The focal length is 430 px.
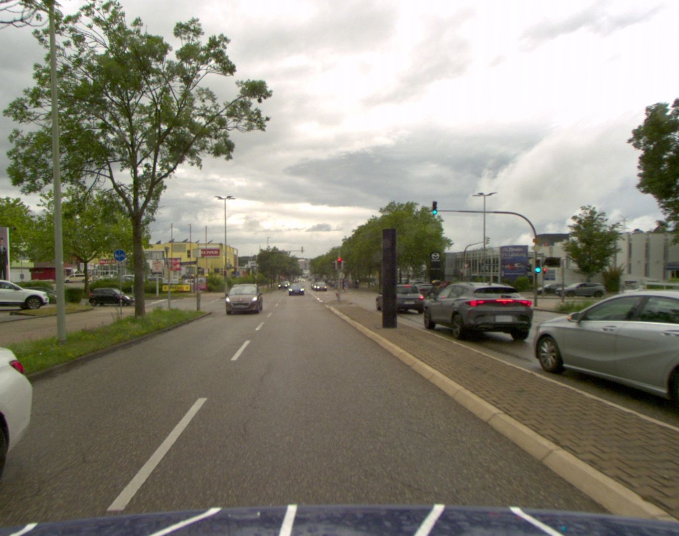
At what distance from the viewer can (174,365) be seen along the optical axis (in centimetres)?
883

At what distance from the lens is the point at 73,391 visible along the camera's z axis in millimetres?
6714

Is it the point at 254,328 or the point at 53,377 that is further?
the point at 254,328

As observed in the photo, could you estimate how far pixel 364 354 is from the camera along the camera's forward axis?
997cm

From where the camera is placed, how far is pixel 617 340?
20.3 feet

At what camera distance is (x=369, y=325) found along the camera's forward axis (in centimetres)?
1519

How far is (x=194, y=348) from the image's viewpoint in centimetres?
1121

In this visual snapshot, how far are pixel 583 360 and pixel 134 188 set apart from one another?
13861 millimetres

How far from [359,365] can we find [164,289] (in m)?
49.0

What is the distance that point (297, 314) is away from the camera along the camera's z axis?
22338 mm

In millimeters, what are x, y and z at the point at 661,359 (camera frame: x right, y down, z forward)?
(3614, 1064, 5369)

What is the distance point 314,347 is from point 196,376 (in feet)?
12.8

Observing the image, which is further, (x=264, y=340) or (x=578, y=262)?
(x=578, y=262)

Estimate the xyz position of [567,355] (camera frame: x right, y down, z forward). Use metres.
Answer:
(3.45, 1.37, 7.08)

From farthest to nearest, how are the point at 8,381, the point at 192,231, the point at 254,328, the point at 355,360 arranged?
the point at 192,231, the point at 254,328, the point at 355,360, the point at 8,381

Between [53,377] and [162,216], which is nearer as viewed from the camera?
[53,377]

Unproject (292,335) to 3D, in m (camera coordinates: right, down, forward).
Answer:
(-1.60, 2.18, 13.80)

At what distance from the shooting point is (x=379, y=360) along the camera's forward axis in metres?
9.20

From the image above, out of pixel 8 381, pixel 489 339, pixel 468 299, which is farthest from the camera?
pixel 489 339

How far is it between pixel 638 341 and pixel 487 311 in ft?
17.4

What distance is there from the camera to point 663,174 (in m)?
17.1

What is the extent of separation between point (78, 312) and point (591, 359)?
22.2 m

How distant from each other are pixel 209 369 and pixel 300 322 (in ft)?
32.1
